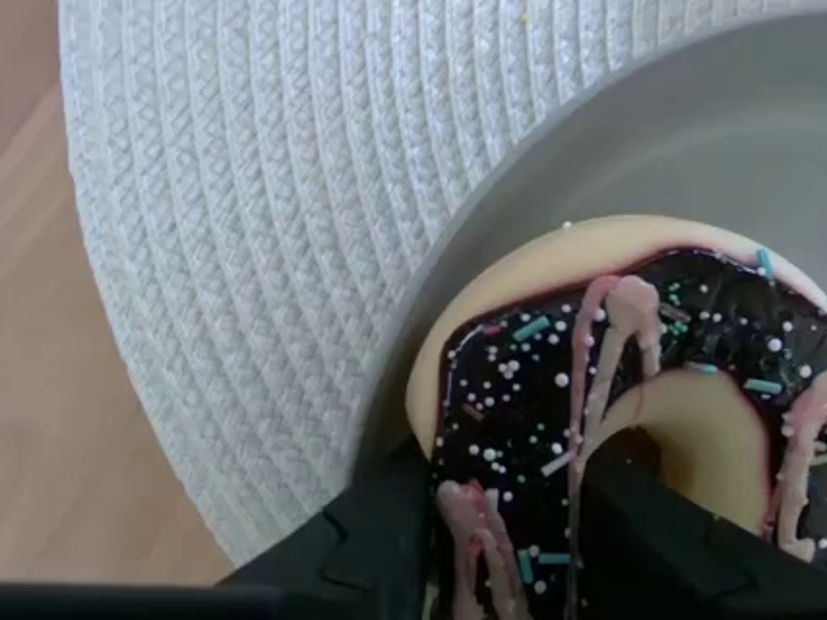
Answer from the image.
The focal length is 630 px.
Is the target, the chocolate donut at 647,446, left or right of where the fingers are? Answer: My answer: right.
